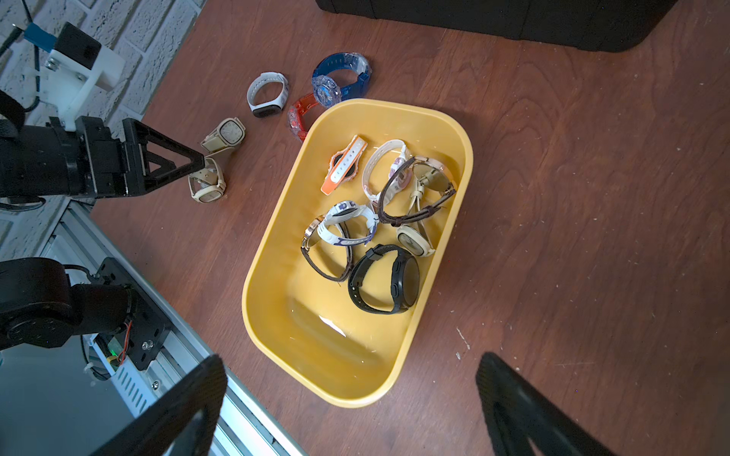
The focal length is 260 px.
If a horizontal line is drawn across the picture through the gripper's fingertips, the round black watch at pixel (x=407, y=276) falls above it.
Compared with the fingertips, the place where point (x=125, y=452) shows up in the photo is lower.
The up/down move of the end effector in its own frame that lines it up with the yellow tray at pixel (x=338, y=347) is 13.9 cm down.
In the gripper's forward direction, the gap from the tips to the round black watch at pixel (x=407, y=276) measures 12.7 cm.
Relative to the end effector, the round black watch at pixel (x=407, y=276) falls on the right.
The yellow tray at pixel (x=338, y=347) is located 18.7 cm from the end effector's fingertips.
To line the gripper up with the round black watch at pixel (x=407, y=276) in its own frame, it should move 4.6 cm right and 5.5 cm down.
